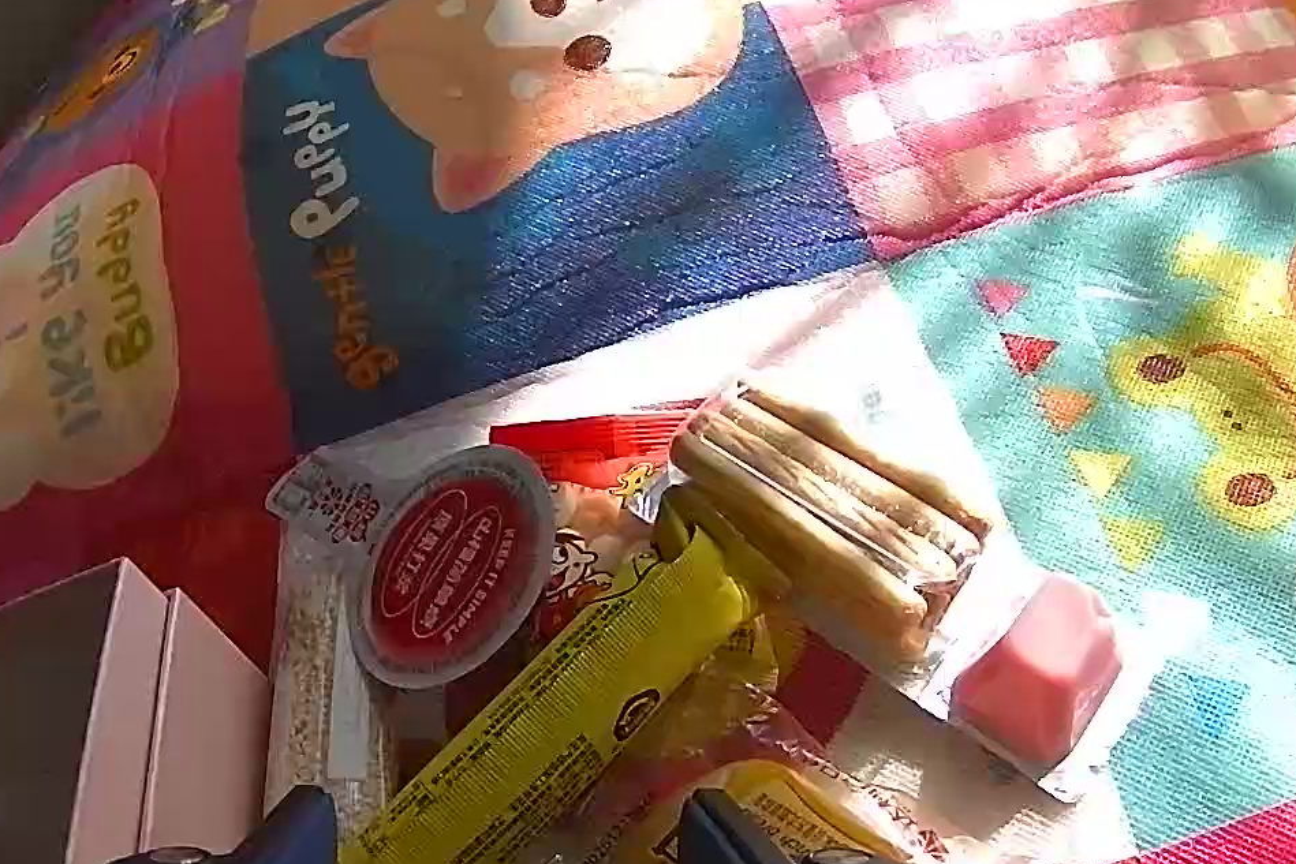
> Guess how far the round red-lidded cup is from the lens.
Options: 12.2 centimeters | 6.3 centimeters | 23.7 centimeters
23.7 centimeters
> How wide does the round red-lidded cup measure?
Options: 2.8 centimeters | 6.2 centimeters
6.2 centimeters
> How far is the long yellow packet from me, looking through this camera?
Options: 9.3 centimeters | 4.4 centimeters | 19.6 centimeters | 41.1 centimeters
19.6 centimeters
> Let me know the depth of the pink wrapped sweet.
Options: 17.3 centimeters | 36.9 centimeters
17.3 centimeters
